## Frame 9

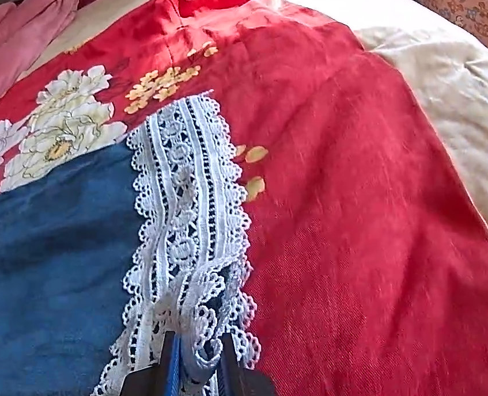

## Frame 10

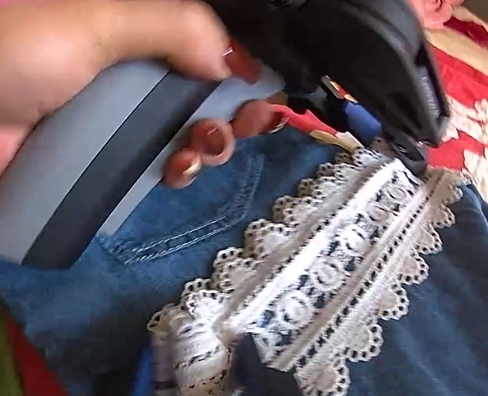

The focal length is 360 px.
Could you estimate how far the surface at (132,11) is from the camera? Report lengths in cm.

8.3cm.

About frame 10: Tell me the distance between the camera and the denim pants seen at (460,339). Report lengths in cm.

11.4cm.

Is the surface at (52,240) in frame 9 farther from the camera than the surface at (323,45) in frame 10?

Yes.

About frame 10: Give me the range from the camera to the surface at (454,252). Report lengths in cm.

13.9cm.

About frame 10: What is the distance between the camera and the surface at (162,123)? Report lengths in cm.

10.6cm.

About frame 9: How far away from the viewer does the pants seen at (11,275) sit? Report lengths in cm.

22.1cm.

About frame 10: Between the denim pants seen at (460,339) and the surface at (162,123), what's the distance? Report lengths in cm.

13.6cm.

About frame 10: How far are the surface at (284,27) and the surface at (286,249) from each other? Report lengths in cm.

8.0cm.

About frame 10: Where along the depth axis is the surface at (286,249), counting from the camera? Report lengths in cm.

13.4cm.

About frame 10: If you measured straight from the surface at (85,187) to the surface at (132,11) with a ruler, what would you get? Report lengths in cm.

5.3cm.

